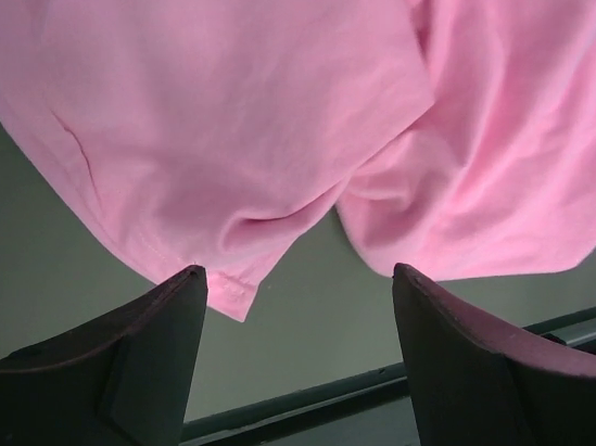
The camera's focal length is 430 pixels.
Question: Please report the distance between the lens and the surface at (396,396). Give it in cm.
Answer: approx. 35.9 centimeters

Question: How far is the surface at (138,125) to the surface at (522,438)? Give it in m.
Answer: approx. 0.175 meters

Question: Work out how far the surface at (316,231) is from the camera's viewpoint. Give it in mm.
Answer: approx. 251 millimeters

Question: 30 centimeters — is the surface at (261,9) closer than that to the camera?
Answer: yes

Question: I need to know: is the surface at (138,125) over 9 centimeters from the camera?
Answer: yes

